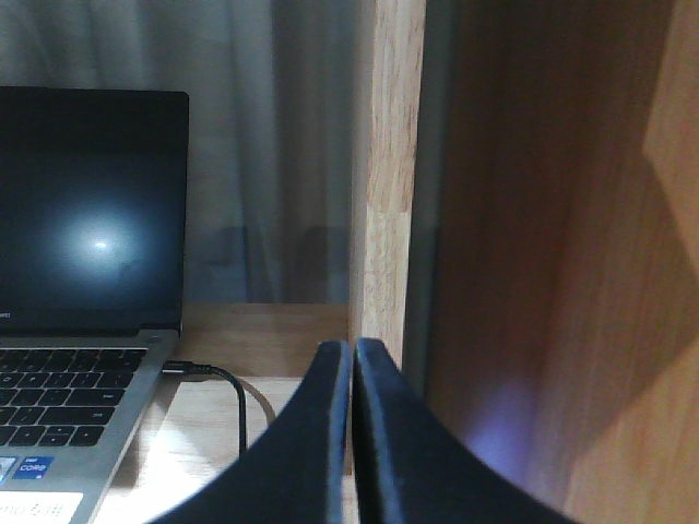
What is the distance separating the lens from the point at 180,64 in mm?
542

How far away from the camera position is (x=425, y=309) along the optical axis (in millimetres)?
677

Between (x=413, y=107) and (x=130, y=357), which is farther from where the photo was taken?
(x=130, y=357)

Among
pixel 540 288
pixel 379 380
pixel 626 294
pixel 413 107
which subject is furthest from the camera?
pixel 540 288

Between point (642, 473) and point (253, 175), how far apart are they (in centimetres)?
44.2

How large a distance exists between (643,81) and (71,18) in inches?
20.02

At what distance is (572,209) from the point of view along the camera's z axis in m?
0.349

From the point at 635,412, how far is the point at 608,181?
12.7cm

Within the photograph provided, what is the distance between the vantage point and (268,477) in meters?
0.065

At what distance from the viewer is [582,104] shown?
0.336 metres

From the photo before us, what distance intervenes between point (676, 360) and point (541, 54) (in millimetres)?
235

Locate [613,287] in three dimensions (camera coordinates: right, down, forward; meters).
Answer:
(0.148, 0.024, 0.308)

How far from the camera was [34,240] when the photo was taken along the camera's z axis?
499 millimetres

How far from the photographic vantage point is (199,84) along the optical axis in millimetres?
549

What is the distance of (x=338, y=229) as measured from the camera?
0.626 metres

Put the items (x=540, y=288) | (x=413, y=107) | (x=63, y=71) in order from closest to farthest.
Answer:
(x=413, y=107)
(x=540, y=288)
(x=63, y=71)

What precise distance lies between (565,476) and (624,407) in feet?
0.315

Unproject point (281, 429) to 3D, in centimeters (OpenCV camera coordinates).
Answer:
(-1.0, 2.6, 7.7)

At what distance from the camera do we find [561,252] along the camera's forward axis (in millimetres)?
360

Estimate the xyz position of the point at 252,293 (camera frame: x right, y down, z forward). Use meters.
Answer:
(-0.113, 0.056, 0.634)

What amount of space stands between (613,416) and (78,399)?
35.9 cm

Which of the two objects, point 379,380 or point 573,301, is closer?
point 379,380
